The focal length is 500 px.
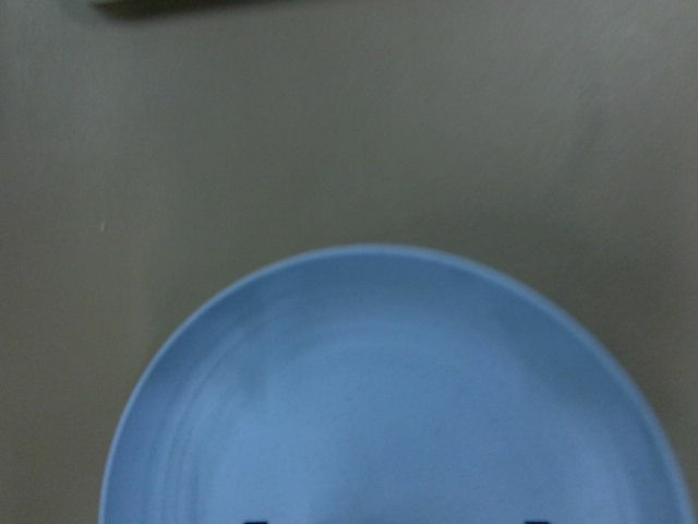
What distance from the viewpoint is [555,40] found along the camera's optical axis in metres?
0.209

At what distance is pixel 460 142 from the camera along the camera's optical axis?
21.5 centimetres

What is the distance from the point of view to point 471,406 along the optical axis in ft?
0.667

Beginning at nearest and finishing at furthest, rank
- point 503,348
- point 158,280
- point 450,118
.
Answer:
point 503,348 < point 450,118 < point 158,280

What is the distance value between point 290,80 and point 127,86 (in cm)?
8.8

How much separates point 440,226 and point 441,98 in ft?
0.183

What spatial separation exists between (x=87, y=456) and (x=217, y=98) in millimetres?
184

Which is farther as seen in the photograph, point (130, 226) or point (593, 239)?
point (130, 226)

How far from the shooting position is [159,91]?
251mm

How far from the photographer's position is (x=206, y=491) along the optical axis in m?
0.226

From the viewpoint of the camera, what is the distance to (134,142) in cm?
25.2

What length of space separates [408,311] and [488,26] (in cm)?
12.6

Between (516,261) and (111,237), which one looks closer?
(516,261)

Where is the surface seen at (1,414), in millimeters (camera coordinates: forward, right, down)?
(257, -178, 79)

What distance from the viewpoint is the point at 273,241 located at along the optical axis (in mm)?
232

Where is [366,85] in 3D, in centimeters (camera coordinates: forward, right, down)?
(22.7, 0.7, -7.9)

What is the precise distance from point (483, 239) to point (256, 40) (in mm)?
142

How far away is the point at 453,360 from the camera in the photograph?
20.5cm

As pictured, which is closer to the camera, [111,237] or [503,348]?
[503,348]

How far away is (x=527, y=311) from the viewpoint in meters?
0.189

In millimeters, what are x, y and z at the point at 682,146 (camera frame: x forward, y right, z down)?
(196, 129, -44)

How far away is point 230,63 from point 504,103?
0.424 ft

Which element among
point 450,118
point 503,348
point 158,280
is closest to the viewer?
point 503,348
